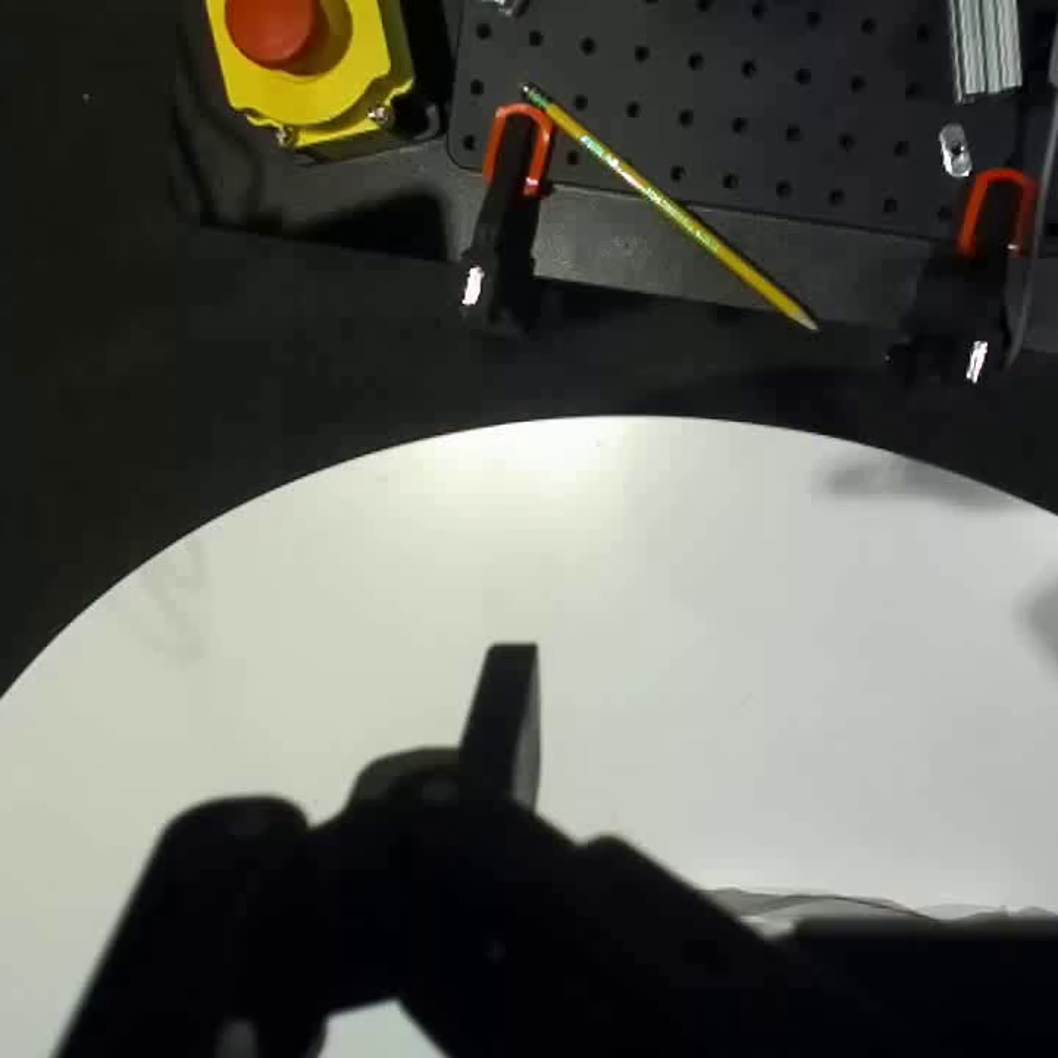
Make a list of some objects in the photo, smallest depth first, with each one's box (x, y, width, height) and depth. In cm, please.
1. small metal part: [938, 122, 35, 57]; 50.4 cm
2. black clamp: [889, 169, 147, 216]; 50.9 cm
3. black clamp: [460, 104, 94, 231]; 51.9 cm

